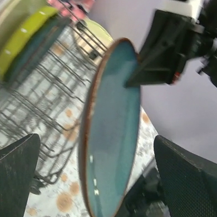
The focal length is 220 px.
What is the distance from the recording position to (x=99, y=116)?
0.244 meters

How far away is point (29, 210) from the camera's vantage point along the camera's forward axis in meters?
0.425

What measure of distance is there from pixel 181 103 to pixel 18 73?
2.016ft

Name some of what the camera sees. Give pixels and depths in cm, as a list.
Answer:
- plate [112, 137]: 28.9 cm

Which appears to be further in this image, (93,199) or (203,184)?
(93,199)

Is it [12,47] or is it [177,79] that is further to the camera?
[12,47]

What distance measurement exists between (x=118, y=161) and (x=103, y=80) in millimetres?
121

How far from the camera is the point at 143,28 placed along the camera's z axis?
2.614ft

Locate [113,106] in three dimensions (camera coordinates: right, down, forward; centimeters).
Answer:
(0.7, -0.2, 28.9)

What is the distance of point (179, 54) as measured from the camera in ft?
1.076

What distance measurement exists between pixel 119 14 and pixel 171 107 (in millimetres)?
400

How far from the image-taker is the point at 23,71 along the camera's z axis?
38.1 cm

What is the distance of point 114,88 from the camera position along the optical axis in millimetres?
281

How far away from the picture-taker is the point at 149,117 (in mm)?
906

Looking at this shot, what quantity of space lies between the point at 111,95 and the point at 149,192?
0.472 m

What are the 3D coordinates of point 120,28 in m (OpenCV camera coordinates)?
(0.045, -0.306, 0.843)

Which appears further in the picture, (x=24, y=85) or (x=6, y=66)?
(x=24, y=85)

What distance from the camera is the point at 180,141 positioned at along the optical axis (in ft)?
2.885
